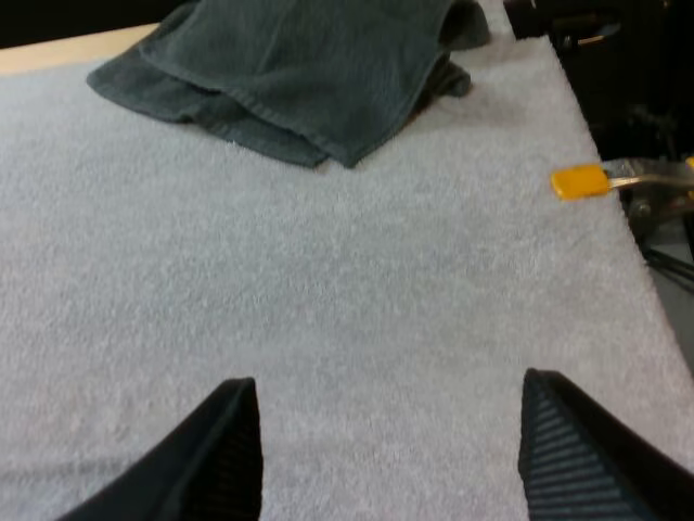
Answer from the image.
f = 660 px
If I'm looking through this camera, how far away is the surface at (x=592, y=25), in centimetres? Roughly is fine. The camera is separated from the surface at (x=592, y=25) by 61 centimetres.
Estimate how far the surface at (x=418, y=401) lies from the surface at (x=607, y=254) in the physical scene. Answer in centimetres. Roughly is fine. The surface at (x=607, y=254) and the surface at (x=418, y=401) sit about 16 centimetres from each other.
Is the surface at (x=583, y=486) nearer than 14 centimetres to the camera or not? yes
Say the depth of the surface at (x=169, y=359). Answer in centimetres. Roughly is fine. In this image, the depth of the surface at (x=169, y=359) is roughly 41 centimetres.
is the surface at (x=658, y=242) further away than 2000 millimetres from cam no
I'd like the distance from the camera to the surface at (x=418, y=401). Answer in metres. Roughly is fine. The surface at (x=418, y=401) is at a depth of 0.37 metres.
